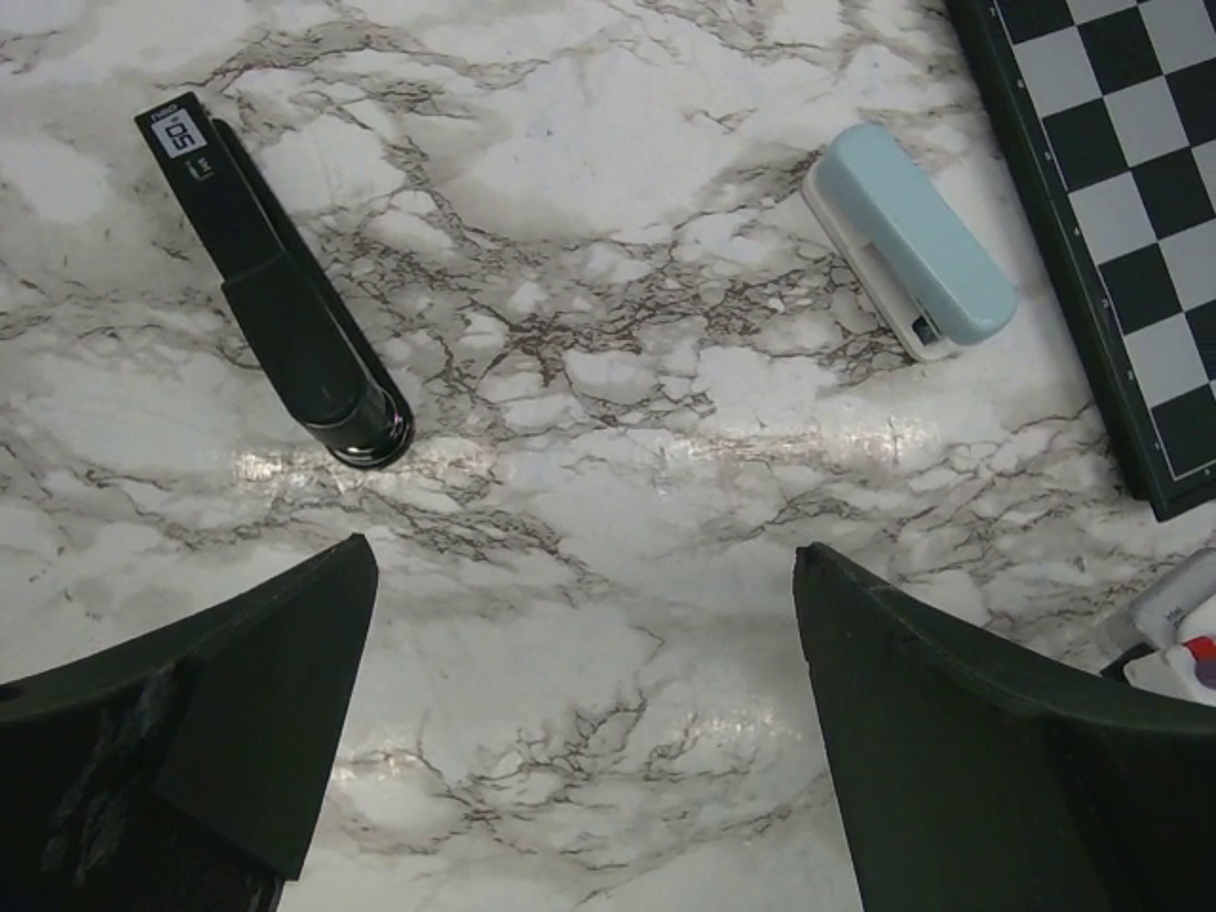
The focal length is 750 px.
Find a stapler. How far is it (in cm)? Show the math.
Pixel: (926, 274)
Opposite edges: (829, 144), (977, 342)
Apparent size = √((977 − 829)² + (342 − 144)²) = 247 px
Actual size ≈ 10.3 cm
Distance from the camera = focal length × actual size / apparent size = 750 × 10.3 / 247 = 31.3 cm
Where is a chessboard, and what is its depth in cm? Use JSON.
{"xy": [1095, 86], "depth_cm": 34.4}
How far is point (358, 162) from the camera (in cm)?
31.0
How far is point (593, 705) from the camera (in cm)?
31.6
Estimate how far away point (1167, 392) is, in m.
0.343
